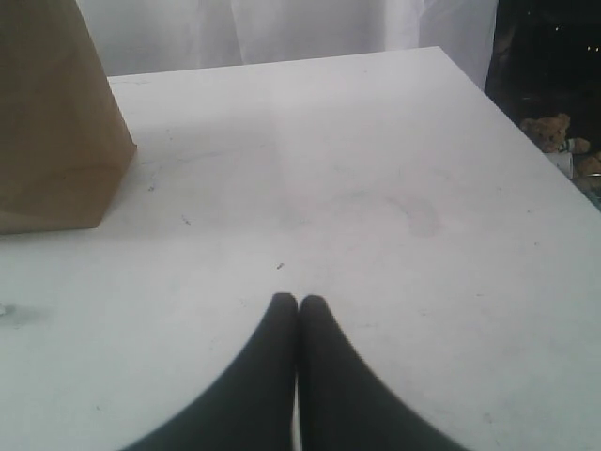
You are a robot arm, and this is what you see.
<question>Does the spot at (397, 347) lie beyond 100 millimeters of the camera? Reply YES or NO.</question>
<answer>YES.</answer>
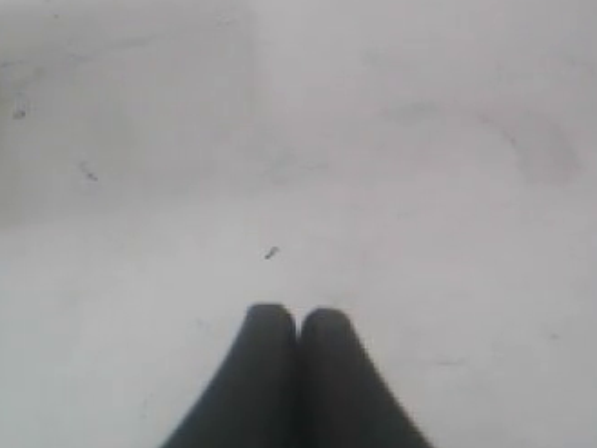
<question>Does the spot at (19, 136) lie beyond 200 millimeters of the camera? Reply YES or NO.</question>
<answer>YES.</answer>
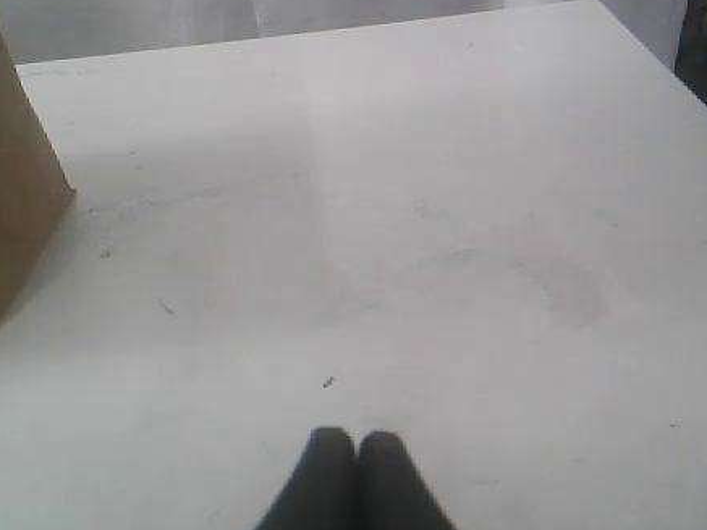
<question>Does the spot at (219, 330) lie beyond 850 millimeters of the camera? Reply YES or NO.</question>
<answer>NO.</answer>
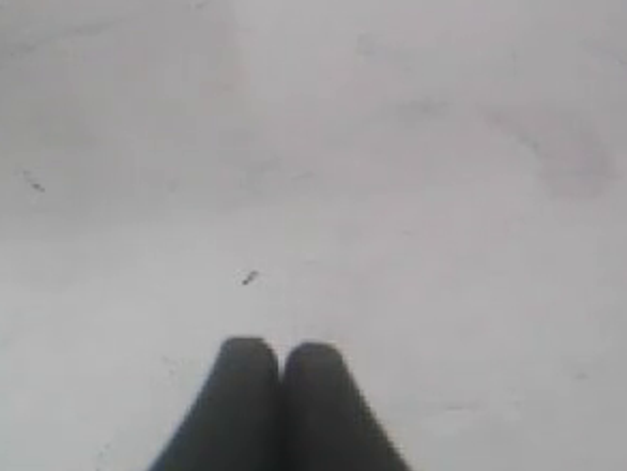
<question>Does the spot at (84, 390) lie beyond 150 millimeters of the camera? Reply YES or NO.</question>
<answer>YES.</answer>
